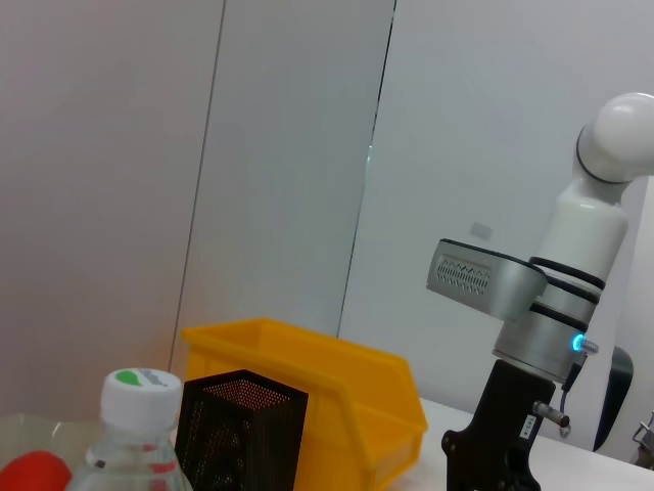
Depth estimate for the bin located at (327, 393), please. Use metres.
Looks like 0.531 metres.
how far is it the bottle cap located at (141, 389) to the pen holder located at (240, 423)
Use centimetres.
Close to 20.8 centimetres.
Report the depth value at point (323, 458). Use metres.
Estimated at 0.536 metres.
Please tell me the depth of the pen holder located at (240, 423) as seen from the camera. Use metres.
I'd say 0.452 metres.
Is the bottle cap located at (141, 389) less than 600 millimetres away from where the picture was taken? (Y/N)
Y
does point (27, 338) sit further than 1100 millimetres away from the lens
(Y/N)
N
